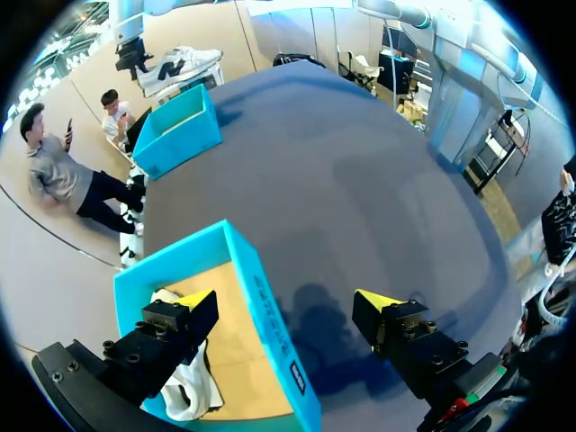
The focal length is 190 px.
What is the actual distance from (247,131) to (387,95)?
2420 millimetres

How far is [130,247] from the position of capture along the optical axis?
56.30 inches

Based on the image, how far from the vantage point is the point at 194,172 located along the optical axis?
0.545m

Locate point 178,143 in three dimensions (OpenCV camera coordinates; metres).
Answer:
(-0.349, -0.250, 0.511)

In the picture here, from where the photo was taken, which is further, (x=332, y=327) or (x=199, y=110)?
(x=199, y=110)

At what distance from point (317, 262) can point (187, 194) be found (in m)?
0.411

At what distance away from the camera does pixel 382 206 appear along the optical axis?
1.298 feet

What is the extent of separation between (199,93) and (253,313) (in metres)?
0.912

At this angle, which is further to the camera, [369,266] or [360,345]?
[369,266]

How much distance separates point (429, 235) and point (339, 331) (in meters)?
0.289

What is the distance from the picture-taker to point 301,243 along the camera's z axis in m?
0.388

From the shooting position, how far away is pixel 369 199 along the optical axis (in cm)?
40.8

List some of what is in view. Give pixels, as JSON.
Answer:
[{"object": "shoe", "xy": [184, 396]}]

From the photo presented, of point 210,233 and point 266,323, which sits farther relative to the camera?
point 210,233

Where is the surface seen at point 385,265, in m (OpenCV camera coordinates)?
(0.199, 0.089, 0.338)

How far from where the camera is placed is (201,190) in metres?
0.503

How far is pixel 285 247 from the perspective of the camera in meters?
0.390

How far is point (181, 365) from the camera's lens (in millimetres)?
222
